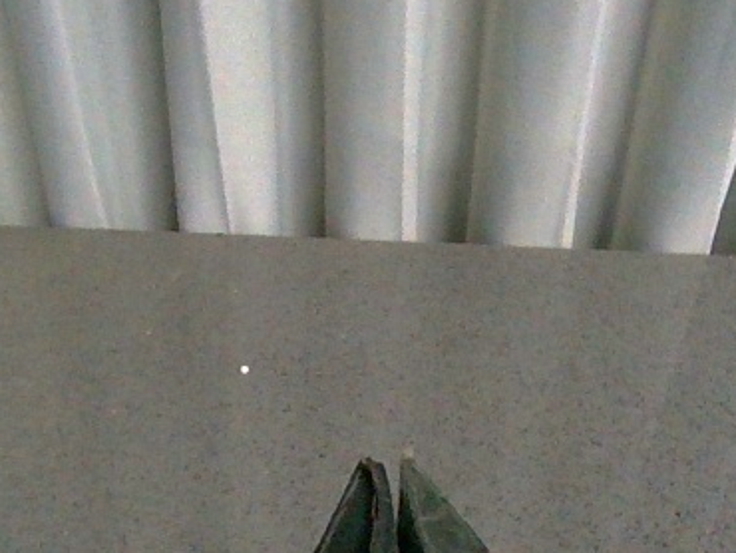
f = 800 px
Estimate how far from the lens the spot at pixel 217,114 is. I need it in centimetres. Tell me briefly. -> Looking through the camera, the spot at pixel 217,114 is about 62.5 cm away.
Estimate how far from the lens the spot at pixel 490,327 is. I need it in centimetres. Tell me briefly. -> Looking through the camera, the spot at pixel 490,327 is about 58.8 cm away.
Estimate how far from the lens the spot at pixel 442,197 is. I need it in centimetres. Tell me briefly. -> Looking through the camera, the spot at pixel 442,197 is about 71.5 cm away.
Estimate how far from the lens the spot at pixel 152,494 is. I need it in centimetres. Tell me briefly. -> Looking through the camera, the spot at pixel 152,494 is about 41.7 cm away.
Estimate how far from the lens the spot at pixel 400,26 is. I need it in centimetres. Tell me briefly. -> Looking through the camera, the spot at pixel 400,26 is about 60.8 cm away.
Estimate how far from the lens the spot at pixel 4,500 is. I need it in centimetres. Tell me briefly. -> Looking through the camera, the spot at pixel 4,500 is about 40.9 cm away.
